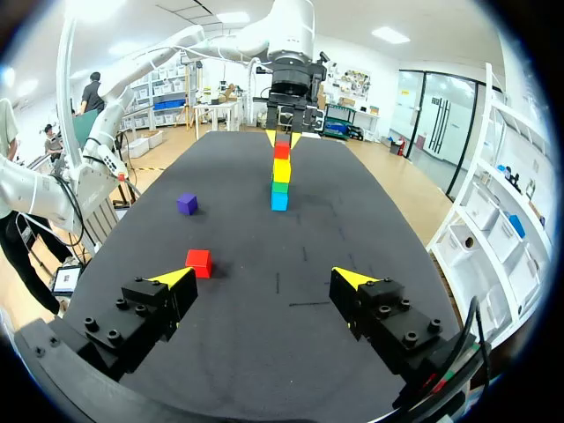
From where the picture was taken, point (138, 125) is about three thousand seven hundred fifty-three millimetres away.
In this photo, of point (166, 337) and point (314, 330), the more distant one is point (314, 330).
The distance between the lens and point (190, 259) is two hundred thirty-two millimetres.
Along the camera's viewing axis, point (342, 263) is two hundred eighty-four millimetres out.
